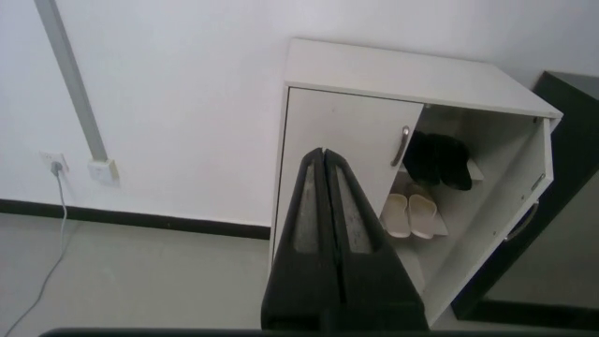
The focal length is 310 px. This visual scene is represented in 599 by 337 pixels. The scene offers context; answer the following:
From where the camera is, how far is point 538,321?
1045mm

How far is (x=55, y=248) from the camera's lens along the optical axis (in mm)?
1069

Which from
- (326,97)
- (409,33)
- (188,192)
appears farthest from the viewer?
(188,192)

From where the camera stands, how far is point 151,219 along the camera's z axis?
44.50 inches

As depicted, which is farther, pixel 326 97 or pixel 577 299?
pixel 577 299

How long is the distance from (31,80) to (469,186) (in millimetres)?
1153

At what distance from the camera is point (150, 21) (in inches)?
28.57

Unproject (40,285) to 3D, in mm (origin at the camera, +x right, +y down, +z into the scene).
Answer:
(-824, 362, 974)

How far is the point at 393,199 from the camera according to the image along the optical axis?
89.5cm

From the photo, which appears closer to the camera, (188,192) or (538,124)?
(538,124)

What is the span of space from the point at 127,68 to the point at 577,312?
156.7cm

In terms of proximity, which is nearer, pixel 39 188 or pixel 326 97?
pixel 326 97

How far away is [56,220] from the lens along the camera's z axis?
45.15 inches

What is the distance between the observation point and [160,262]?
1.065 metres

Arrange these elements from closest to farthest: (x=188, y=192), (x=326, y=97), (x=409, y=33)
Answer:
1. (x=326, y=97)
2. (x=409, y=33)
3. (x=188, y=192)

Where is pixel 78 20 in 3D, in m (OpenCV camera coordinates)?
(-0.528, -0.364, 0.730)

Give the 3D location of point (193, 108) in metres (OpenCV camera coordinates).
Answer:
(-0.295, -0.180, 0.859)

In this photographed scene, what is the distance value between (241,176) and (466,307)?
2.705ft

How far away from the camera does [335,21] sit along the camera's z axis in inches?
28.11

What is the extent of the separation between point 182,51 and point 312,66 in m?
0.382

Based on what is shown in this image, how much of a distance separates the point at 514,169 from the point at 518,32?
0.344m

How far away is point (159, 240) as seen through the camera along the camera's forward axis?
1.126 meters

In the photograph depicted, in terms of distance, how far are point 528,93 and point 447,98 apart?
0.219 metres
